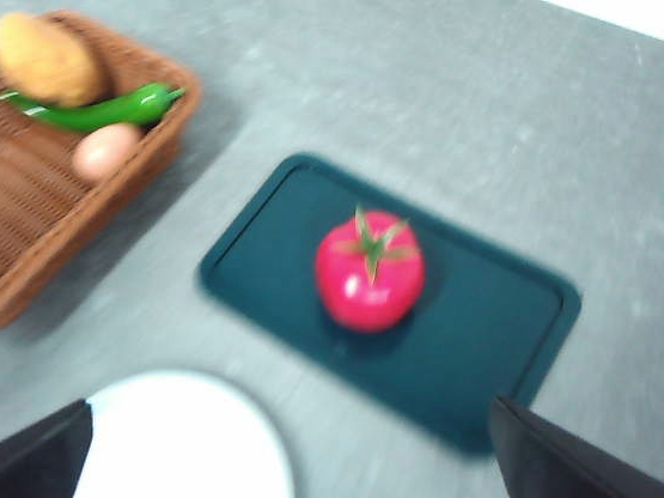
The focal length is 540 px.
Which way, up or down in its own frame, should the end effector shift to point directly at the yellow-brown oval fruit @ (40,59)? up
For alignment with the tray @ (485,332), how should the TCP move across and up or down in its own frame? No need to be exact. right 145 mm; down 106 mm
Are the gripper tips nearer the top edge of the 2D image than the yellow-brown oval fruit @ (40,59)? no
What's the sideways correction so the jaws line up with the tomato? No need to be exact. right 52 mm
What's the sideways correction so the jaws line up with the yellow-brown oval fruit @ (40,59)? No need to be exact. left 204 mm
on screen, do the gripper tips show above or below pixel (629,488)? above
